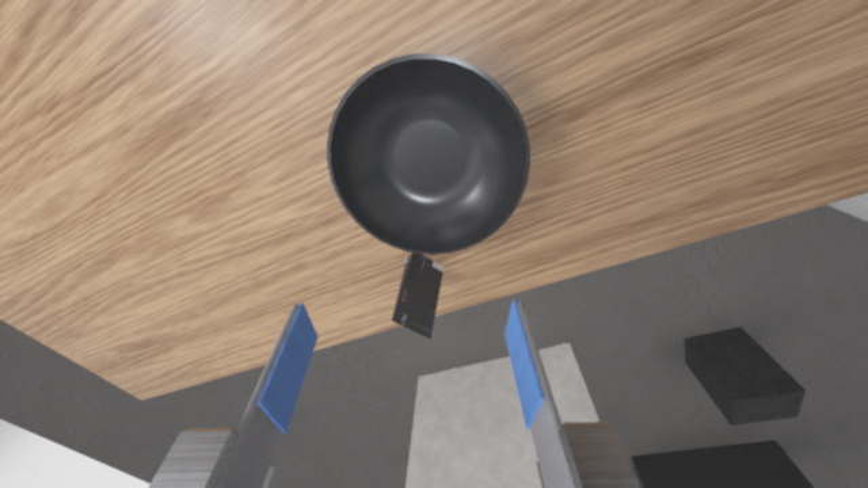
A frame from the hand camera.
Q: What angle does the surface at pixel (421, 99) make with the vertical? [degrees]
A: 59
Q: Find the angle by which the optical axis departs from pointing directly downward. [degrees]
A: 34
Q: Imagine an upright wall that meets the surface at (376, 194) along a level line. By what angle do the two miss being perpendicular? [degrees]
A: 41
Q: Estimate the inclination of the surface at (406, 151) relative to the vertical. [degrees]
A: 90
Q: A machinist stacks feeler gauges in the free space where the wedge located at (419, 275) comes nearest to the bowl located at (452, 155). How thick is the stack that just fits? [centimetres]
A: 3.2
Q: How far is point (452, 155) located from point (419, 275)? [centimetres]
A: 12.6
